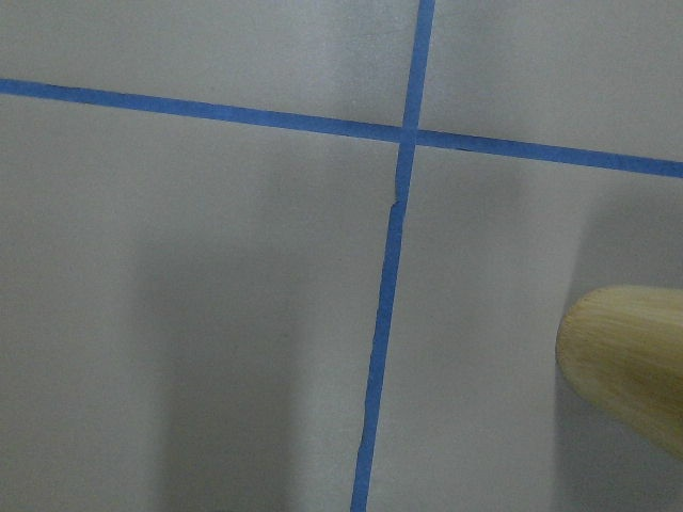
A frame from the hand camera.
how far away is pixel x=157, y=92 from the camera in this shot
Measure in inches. 13 inches
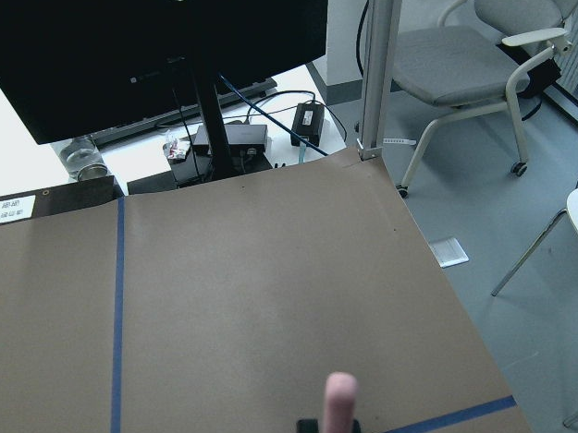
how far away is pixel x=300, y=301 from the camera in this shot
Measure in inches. 20 inches
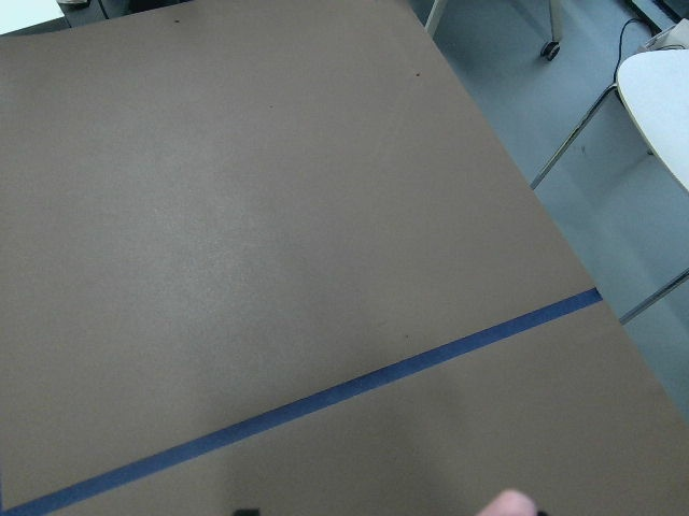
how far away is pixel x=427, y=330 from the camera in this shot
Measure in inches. 13 inches
